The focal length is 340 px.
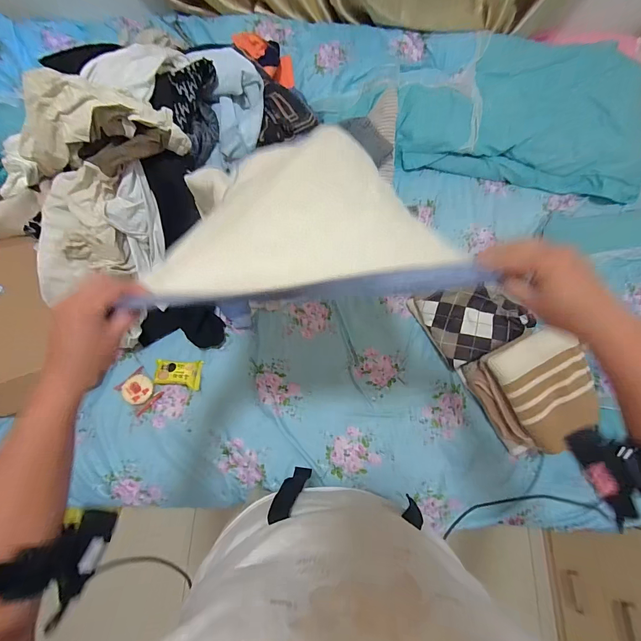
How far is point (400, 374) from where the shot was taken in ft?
2.900

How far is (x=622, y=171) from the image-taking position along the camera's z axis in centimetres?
93.5

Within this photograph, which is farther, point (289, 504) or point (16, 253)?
point (16, 253)

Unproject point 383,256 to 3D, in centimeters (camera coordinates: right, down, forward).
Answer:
(7.3, -7.3, 38.6)

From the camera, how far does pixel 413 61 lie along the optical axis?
1.043m

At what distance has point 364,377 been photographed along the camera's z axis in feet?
2.902

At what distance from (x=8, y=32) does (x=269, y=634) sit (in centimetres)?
158.0

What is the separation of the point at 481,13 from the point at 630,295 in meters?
0.923

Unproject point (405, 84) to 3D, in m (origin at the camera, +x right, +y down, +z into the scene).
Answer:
(0.257, -0.715, 1.021)

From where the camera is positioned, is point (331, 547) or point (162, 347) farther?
point (162, 347)

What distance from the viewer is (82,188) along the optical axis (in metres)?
0.700

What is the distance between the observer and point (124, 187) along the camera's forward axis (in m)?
0.694

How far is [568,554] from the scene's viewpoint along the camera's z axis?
0.959 metres

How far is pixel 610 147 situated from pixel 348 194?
961 millimetres

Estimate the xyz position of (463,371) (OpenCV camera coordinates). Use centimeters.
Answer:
(37.1, 13.2, 87.2)

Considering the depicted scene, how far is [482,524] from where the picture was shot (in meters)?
0.779

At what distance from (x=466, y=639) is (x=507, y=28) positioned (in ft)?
4.759

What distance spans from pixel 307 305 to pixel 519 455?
2.100 feet

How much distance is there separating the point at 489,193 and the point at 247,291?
102.0 cm

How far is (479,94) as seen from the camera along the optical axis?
987 millimetres

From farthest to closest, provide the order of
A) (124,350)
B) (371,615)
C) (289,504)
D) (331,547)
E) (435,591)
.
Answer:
1. (124,350)
2. (289,504)
3. (331,547)
4. (435,591)
5. (371,615)

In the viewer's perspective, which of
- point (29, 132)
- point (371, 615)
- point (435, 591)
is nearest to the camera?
point (371, 615)
